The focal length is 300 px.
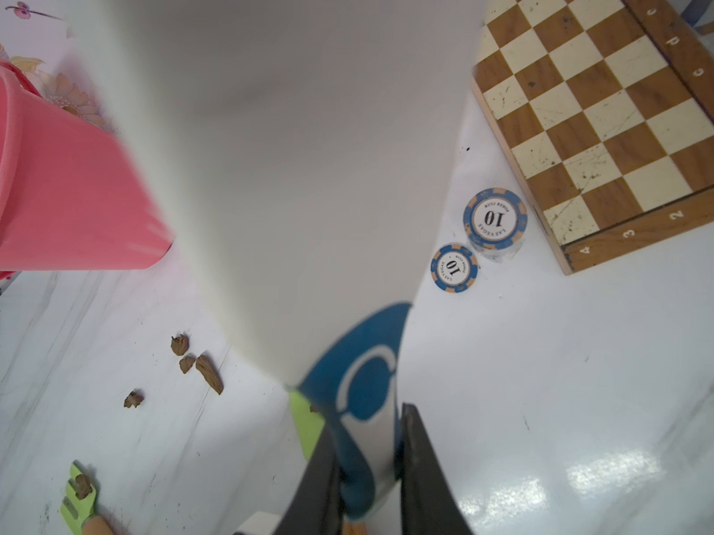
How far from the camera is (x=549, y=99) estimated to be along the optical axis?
0.214 metres

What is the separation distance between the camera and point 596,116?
0.656 feet

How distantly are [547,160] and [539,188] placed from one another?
0.80 inches

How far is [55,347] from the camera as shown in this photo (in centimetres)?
56.7

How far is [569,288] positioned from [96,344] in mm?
657

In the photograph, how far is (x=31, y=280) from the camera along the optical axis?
2.105 ft

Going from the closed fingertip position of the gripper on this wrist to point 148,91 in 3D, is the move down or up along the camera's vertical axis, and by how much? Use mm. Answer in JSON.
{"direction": "up", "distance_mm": 68}

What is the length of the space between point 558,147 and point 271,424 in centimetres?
36.2

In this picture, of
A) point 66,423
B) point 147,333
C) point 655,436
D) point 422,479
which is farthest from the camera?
point 66,423

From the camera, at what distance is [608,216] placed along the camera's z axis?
19.1cm

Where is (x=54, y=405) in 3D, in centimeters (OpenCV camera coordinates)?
(-51.9, 22.1, 54.5)

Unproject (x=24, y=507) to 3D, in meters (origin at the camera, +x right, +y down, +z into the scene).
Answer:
(-0.567, 0.384, 0.551)

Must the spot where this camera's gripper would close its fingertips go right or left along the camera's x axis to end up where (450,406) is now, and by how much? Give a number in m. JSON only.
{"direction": "right", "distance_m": 0.075}

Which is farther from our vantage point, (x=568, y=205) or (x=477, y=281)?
(x=477, y=281)

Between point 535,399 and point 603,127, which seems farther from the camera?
point 535,399

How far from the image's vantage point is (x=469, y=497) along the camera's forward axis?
0.242m

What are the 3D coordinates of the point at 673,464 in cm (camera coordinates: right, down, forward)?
(20.5, 11.9, 19.0)

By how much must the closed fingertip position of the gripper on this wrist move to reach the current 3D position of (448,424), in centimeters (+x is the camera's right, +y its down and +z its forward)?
(7.3, 7.6, 15.7)

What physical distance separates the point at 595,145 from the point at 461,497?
26.9cm

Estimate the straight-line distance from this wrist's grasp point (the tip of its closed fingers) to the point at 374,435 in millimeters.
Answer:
30

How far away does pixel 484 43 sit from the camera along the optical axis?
0.240m

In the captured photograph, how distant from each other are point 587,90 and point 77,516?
77.4 cm

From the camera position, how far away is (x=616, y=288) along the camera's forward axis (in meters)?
0.210

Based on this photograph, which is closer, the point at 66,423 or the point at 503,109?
the point at 503,109

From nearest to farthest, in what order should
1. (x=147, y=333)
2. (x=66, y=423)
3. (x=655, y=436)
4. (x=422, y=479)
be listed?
1. (x=422, y=479)
2. (x=655, y=436)
3. (x=147, y=333)
4. (x=66, y=423)

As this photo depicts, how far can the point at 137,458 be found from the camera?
0.431 metres

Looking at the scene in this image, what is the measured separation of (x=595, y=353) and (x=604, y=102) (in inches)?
6.54
